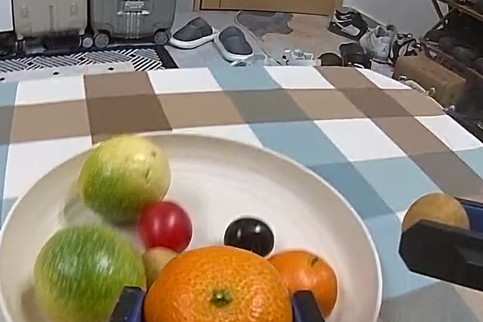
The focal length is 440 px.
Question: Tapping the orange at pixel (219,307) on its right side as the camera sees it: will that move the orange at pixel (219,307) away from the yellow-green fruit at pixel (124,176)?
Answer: no

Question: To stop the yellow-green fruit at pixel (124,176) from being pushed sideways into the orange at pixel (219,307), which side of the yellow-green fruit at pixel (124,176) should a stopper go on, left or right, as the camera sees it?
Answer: right

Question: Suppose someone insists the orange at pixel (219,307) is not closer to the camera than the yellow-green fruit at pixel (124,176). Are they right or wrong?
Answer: wrong

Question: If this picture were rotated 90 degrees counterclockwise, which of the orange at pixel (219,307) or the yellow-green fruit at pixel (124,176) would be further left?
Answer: the yellow-green fruit

